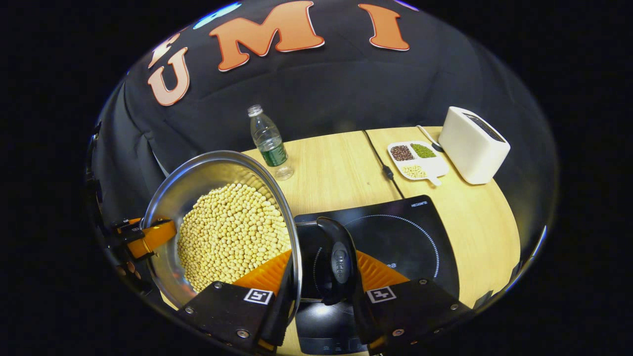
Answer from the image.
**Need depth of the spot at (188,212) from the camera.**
18.3 centimeters

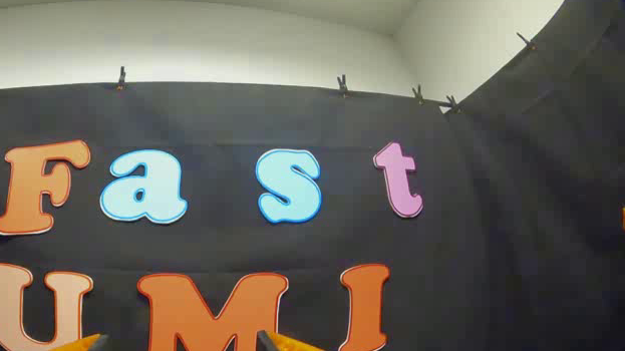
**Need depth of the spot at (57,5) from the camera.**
108.6 centimeters

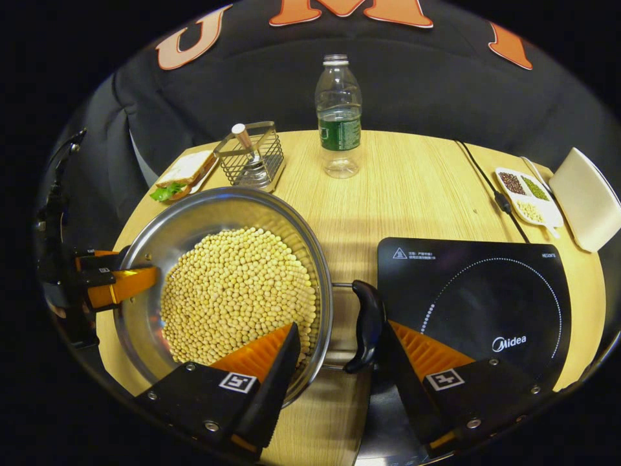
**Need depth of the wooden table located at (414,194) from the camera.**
27.1 centimeters

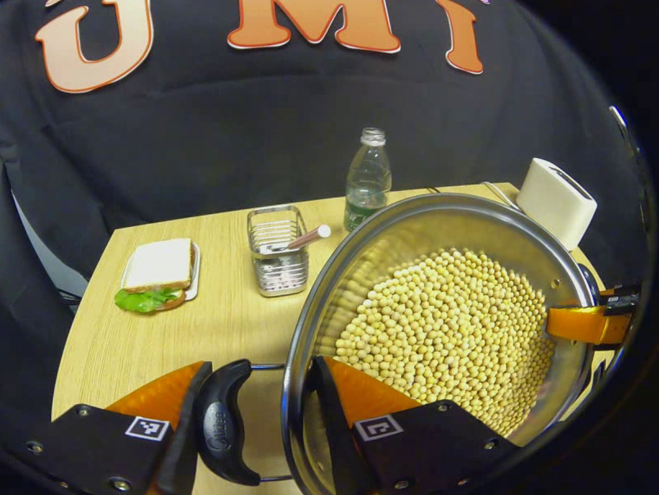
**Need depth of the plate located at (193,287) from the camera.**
34.0 centimeters

